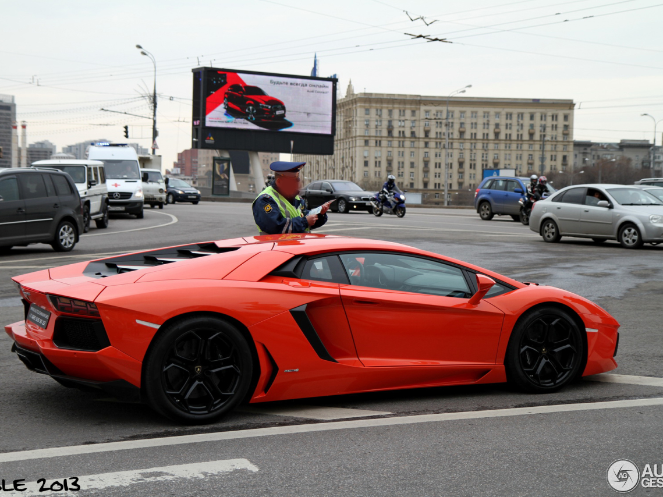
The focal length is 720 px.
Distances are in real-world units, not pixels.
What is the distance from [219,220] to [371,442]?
22.1 metres

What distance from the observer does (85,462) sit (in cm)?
366

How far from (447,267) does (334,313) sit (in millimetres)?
991

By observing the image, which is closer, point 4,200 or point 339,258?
point 339,258

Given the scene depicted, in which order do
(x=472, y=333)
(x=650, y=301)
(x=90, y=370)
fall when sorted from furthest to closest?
(x=650, y=301)
(x=472, y=333)
(x=90, y=370)

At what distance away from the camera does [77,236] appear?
15053mm

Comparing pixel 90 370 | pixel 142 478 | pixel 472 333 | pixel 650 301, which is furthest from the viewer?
pixel 650 301

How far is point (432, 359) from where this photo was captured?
4895 millimetres

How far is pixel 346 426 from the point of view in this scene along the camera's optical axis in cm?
437

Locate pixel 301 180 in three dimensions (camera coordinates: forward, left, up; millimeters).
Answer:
(6246, 265, 593)

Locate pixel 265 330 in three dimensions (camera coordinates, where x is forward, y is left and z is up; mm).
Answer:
(4345, 400, -501)

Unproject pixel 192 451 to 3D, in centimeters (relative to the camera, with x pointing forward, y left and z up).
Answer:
(386, 75, -110)

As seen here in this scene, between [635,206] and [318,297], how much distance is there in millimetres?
14890

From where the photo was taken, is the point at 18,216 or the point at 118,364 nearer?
the point at 118,364

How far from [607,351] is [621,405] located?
62 cm

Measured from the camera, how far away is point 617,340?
219 inches

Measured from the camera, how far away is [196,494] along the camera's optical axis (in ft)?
10.8

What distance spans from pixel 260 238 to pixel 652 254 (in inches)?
504

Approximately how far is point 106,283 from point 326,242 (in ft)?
4.82

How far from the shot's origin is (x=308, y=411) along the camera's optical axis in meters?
4.66

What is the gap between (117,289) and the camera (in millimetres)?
4190

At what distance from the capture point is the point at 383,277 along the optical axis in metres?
4.85

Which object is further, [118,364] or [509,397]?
[509,397]
